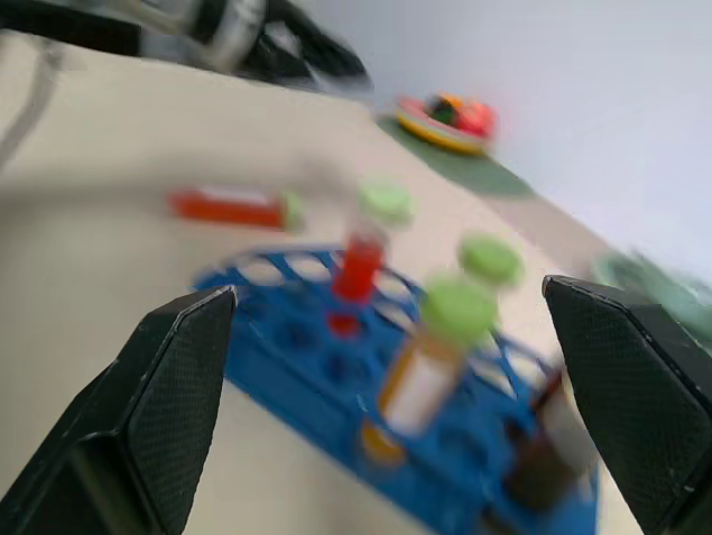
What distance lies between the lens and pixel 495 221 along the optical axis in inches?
23.68

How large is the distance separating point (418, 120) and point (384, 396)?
0.643m

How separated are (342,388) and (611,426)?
6.76 inches

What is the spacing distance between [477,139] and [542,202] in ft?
0.551

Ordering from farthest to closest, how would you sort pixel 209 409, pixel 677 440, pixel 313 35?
pixel 313 35 > pixel 209 409 > pixel 677 440

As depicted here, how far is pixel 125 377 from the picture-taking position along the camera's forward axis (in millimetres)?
62

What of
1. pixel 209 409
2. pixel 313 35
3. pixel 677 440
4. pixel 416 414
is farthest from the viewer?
pixel 313 35

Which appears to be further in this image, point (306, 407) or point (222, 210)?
point (222, 210)

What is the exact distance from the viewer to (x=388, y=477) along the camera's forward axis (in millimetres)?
229

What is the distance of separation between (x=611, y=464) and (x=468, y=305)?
0.109 meters

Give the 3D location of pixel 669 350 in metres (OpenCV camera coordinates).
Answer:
(0.047, 0.012, 0.066)

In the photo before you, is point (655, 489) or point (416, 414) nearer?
point (655, 489)

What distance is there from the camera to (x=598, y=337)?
8.1cm

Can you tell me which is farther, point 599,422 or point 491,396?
point 491,396

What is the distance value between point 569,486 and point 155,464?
186 millimetres

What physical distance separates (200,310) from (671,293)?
53.0 centimetres

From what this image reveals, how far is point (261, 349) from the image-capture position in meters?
0.254

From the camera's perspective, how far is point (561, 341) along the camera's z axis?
9.5 cm

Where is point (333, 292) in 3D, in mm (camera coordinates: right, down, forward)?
(-15, 16, 296)

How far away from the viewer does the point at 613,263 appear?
564mm

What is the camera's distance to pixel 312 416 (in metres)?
0.245

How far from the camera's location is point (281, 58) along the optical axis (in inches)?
13.27

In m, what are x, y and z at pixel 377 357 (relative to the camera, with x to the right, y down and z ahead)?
(0.012, 0.052, 0.258)
